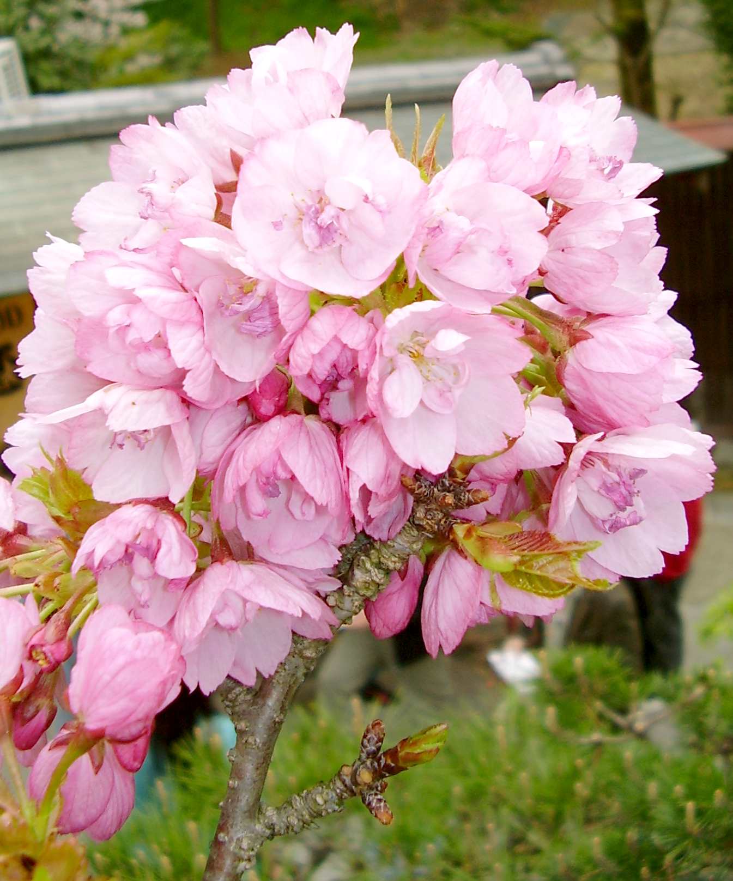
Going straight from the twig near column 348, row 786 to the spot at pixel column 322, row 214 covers 14.0 centimeters.
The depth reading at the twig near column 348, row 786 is 34.9 centimeters.
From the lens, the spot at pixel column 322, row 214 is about 30.7 centimeters away.
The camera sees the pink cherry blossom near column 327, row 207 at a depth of 30.8 centimeters.
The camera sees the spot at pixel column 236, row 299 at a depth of 30.4 centimeters.
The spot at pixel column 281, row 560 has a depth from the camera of 32.0 centimeters.
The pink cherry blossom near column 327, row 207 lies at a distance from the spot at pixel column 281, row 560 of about 7.9 centimeters.
